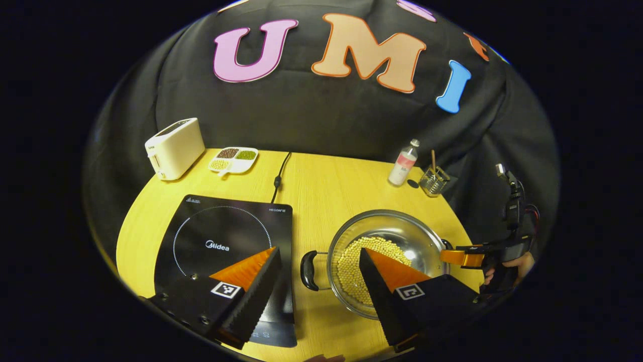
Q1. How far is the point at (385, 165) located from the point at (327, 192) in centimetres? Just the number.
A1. 32.2

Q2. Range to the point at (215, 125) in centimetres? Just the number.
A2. 45.9

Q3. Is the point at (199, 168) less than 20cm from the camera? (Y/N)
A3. N

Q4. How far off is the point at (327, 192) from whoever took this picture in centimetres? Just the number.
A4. 44.4

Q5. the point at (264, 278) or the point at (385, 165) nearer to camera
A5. point at (264, 278)

